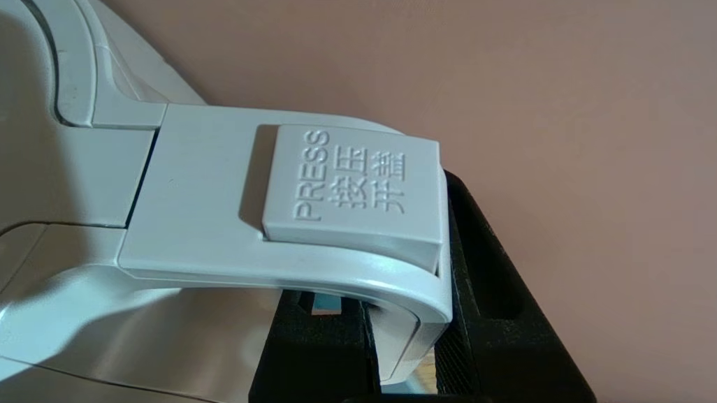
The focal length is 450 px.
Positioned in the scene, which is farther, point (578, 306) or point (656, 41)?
point (578, 306)

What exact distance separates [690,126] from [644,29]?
82 millimetres

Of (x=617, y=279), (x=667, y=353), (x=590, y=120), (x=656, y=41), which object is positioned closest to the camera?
(x=656, y=41)

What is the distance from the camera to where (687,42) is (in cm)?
25.0

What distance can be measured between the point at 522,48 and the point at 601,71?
0.168 ft

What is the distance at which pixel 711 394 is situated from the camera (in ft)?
1.846

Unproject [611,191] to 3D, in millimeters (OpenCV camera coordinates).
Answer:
(198, -8, 349)

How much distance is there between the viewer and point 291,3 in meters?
0.298

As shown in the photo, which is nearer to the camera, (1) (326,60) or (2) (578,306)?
(1) (326,60)

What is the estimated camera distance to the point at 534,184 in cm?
36.6

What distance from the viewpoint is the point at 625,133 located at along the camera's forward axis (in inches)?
12.09

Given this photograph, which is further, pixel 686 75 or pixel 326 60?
pixel 326 60

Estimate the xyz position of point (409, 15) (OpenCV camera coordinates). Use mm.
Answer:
(32, -118, 282)

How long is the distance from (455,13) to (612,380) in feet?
1.798

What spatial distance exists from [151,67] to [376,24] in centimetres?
18.3

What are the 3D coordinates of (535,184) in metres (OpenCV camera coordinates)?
(0.144, -0.014, 0.365)

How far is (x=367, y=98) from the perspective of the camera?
1.128ft

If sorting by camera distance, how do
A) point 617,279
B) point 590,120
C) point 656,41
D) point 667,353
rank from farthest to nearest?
1. point 667,353
2. point 617,279
3. point 590,120
4. point 656,41

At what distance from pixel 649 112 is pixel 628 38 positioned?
0.197ft

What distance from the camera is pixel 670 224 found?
0.359 m

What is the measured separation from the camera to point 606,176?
0.339 m

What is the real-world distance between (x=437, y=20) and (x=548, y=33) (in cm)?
6.7

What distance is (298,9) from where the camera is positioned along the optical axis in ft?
0.985
